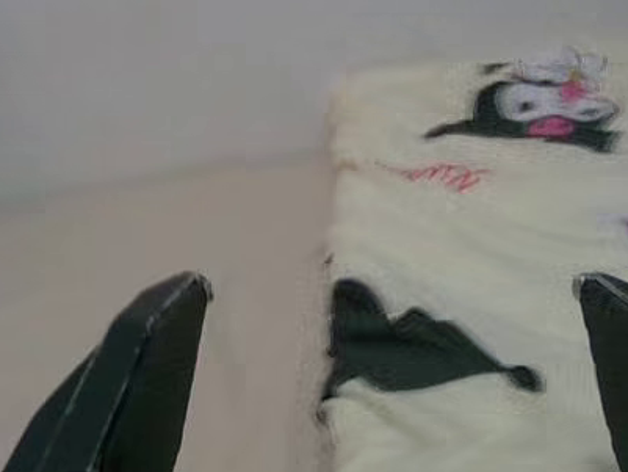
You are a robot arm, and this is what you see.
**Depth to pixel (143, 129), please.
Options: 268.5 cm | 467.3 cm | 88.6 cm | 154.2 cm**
88.6 cm

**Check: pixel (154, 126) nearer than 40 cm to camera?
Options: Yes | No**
No

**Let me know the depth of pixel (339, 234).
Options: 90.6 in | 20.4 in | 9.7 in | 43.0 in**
20.4 in

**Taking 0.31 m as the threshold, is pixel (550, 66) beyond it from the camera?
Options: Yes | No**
Yes

